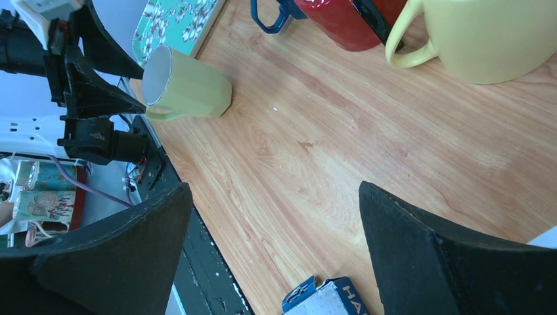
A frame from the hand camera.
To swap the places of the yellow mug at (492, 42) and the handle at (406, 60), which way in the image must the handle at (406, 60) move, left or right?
right
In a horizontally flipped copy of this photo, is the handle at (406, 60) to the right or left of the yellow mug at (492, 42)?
right
